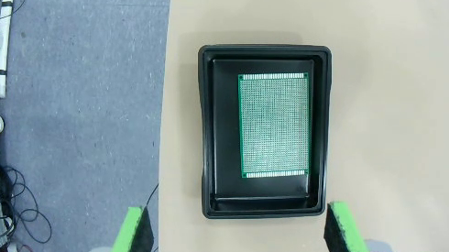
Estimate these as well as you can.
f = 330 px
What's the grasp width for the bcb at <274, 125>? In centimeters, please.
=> 7.9 centimeters
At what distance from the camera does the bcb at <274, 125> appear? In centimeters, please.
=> 37.1 centimeters
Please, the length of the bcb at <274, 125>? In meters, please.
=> 0.119 meters
